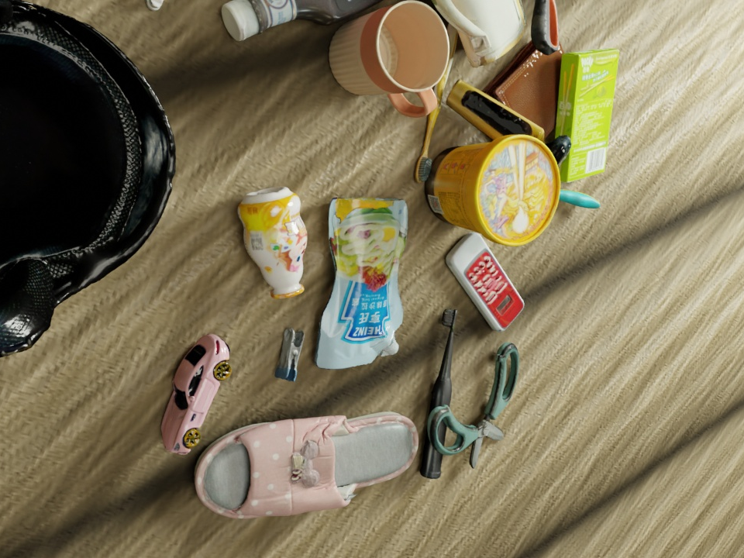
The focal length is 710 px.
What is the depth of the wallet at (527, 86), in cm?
87.0
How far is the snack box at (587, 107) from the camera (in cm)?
89.2
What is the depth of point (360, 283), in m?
0.772
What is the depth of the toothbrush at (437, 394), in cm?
87.9
